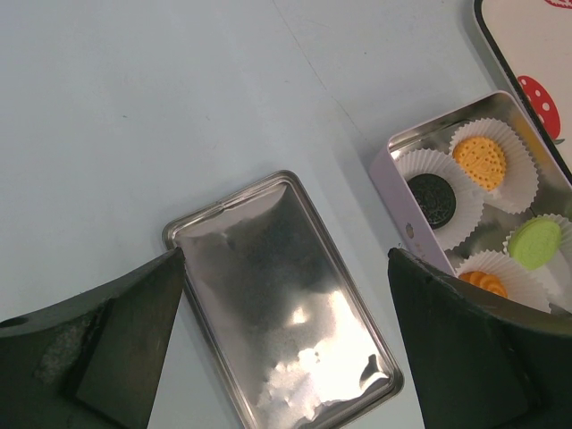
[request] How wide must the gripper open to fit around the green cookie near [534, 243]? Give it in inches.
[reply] 1.6 in
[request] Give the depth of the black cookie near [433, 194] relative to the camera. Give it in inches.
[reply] 11.3 in
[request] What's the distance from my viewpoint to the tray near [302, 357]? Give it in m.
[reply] 0.265 m
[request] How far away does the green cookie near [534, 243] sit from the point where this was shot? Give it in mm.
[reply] 272 mm
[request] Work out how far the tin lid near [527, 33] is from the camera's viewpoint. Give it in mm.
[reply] 340 mm
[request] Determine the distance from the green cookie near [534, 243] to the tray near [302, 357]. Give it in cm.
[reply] 20.3 cm
